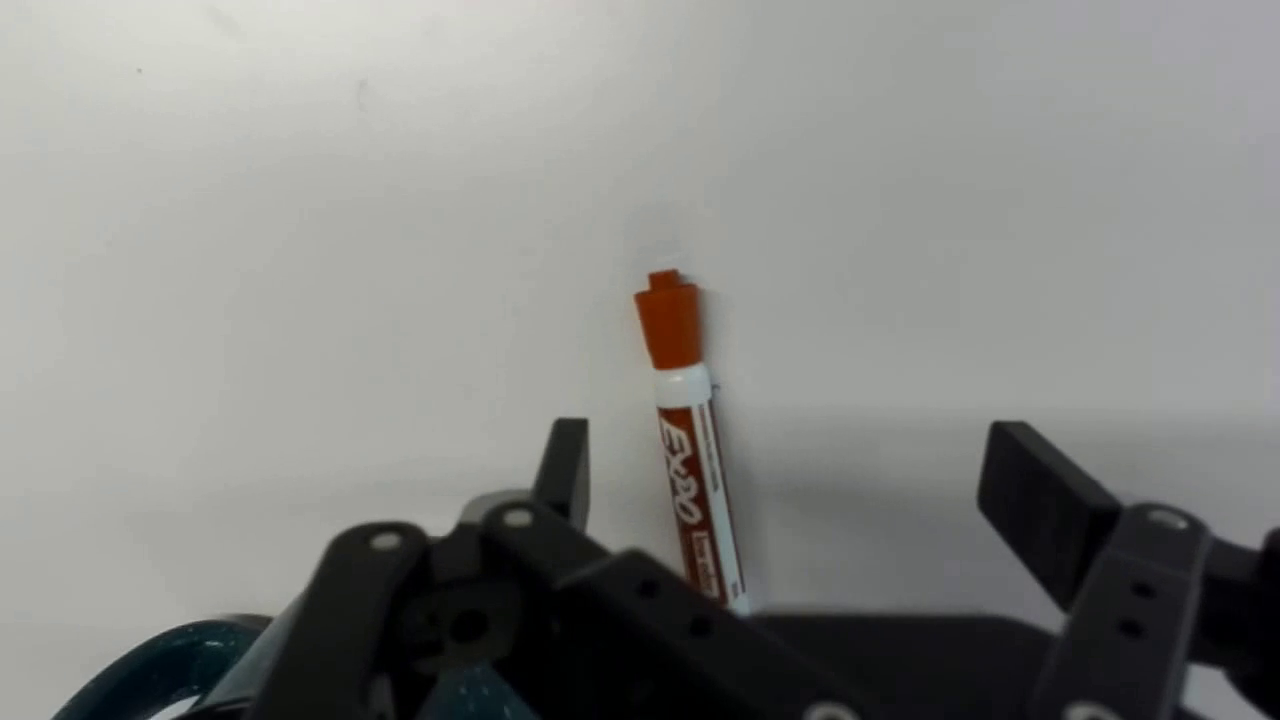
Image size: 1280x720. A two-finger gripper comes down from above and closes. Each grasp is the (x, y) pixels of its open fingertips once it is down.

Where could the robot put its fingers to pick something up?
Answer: [[629, 455], [752, 434]]

